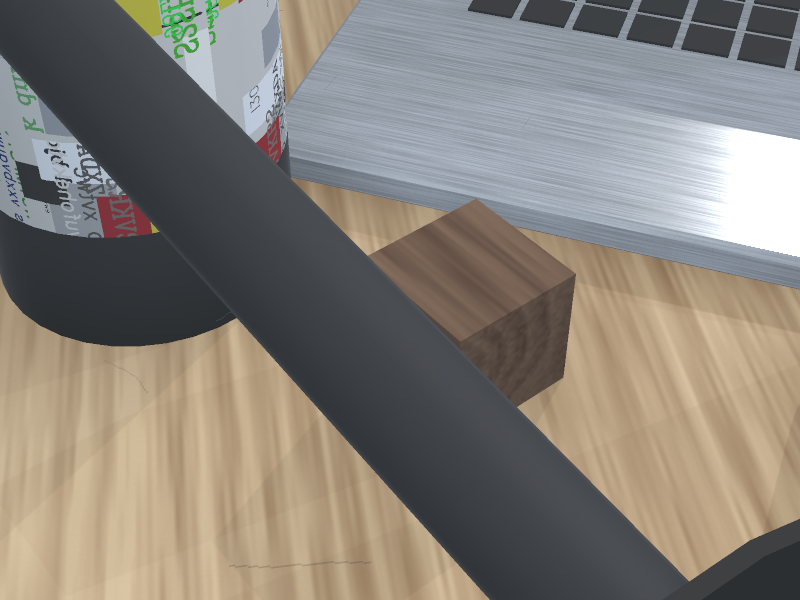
Of the two, the surface at column 272, row 127 and the surface at column 180, row 114, the farther is the surface at column 272, row 127.
Seen from the camera, the cube at pixel column 489, row 295 lies at a depth of 12.9 in.
In this image, the depth of the surface at column 175, row 568 is roughly 12.4 in.
The image puts the surface at column 627, row 513 at a depth of 12.8 in.
When the surface at column 331, row 330 and the surface at column 420, row 269 are compared by camera distance, the farther is the surface at column 420, row 269.
